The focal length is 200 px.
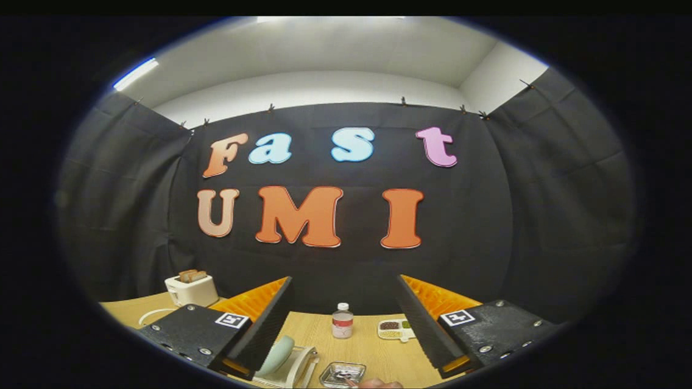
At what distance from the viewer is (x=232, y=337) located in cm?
4.7

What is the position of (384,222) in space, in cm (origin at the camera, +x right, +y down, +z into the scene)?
(13.9, 11.4, 69.9)

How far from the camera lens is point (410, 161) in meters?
0.75

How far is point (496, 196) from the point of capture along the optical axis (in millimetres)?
697

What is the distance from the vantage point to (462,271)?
0.64 meters

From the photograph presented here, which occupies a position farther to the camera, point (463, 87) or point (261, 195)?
point (463, 87)

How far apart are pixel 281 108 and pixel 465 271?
1159 millimetres

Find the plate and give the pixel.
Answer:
(276, 355)

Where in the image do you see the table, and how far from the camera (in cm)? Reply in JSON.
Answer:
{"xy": [371, 349], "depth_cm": 40.4}

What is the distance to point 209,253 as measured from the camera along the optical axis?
709 millimetres

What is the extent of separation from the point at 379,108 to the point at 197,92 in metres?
1.87

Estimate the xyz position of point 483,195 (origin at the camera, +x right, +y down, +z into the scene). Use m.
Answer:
(0.581, -0.011, 0.702)

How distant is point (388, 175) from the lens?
0.74 m

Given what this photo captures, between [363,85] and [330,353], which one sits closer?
[330,353]

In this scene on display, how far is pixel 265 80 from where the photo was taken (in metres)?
1.36

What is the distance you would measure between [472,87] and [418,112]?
1.23 metres

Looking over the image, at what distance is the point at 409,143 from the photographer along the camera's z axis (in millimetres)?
769

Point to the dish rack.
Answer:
(297, 367)

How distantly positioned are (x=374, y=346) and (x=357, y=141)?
33.10 inches

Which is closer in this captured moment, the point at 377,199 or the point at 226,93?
the point at 377,199

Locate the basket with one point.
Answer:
[343, 374]
